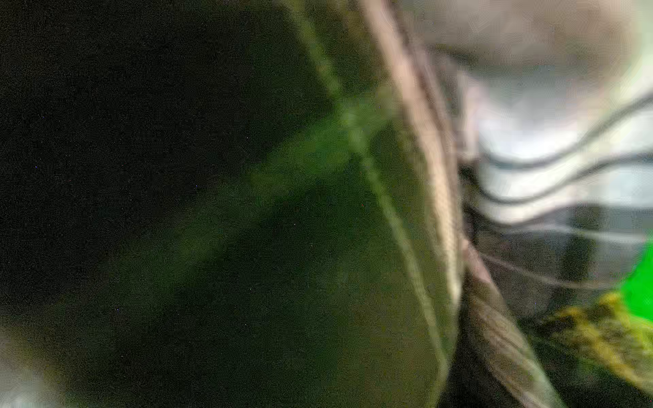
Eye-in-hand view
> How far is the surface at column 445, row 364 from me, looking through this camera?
Approximately 0.068 m.
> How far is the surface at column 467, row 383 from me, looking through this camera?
Approximately 0.070 m.
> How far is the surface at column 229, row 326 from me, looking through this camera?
Approximately 0.052 m.
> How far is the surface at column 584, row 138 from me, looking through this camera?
Approximately 0.053 m.
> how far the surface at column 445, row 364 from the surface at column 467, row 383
About 0.010 m.
